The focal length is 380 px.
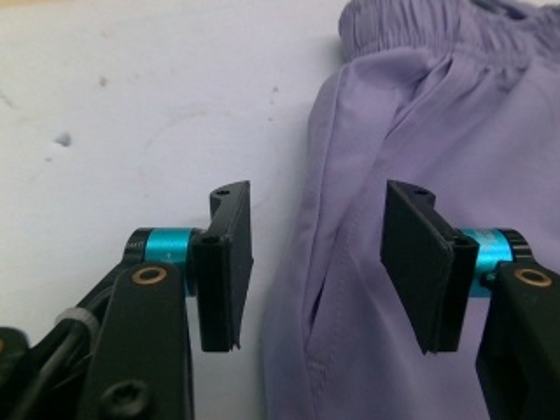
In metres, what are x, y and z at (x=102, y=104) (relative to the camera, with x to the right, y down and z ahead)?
(-0.071, -0.042, 0.152)

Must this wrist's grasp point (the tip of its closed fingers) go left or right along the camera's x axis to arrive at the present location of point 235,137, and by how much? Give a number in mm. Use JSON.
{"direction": "left", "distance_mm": 29}

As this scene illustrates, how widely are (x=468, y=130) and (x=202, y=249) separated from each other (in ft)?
0.403

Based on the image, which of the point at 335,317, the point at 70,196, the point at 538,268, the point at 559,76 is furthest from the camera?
the point at 559,76

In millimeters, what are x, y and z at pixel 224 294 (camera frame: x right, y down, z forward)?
(-11, 17, 78)

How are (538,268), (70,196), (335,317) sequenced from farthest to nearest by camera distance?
(70,196)
(335,317)
(538,268)

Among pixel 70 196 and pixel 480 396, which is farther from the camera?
pixel 70 196

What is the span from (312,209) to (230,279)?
39 mm

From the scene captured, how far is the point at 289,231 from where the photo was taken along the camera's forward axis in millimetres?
116

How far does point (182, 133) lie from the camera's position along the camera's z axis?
14.7cm

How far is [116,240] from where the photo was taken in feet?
0.398

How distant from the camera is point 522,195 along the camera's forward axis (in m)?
0.132

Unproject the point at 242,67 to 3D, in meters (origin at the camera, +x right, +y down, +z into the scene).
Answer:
(-0.017, -0.064, 0.171)

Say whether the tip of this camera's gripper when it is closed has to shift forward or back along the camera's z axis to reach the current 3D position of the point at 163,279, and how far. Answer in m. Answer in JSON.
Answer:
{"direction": "back", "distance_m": 0.044}

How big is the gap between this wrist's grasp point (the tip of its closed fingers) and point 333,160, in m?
0.026

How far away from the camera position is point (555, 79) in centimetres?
16.8

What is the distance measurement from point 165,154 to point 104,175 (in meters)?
0.022

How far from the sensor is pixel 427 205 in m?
0.091

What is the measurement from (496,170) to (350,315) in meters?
0.082

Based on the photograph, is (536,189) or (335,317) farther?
(536,189)

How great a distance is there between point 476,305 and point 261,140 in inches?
3.65

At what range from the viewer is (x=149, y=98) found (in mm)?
156

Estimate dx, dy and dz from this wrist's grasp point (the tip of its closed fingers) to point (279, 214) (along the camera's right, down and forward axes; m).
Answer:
(-0.011, -0.006, 0.014)

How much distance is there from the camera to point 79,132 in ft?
0.473

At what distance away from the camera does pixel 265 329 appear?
0.098 m

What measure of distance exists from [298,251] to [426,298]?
0.035m

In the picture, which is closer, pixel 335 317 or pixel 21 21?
pixel 335 317
